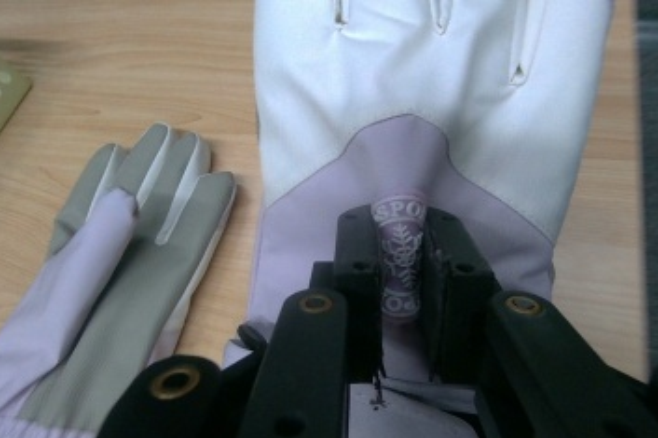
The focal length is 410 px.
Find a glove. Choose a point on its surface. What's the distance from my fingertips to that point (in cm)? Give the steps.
Where the fingertips would meet: at (387, 246), depth ≈ 11.2 cm
Glove: at (94, 325), depth ≈ 21.0 cm
Ahead = object depth - fingertip depth = 21.0 - 11.2 = 9.8 cm
Right of the fingertips ≈ -14.5 cm
Down from the fingertips ≈ 4.7 cm
Distance = sqrt(ahead^2 + right^2 + down^2) = sqrt(9.8^2 + (-14.5)^2 + 4.7^2) = 18.1 cm
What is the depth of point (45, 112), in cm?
34.6
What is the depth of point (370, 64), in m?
0.094
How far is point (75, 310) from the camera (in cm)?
20.6
